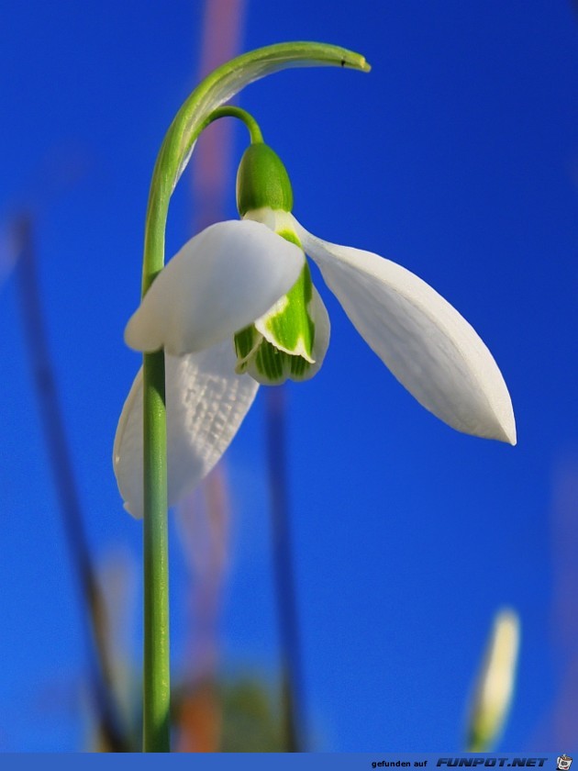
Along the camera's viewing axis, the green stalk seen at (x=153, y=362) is 4.7 inches out.
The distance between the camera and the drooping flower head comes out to 5.0 inches.
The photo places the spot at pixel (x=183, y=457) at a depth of 5.6 inches.
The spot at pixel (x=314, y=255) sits 5.2 inches from the camera.
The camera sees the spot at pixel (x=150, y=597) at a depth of 4.4 inches.
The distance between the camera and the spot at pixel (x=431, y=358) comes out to 5.0 inches.
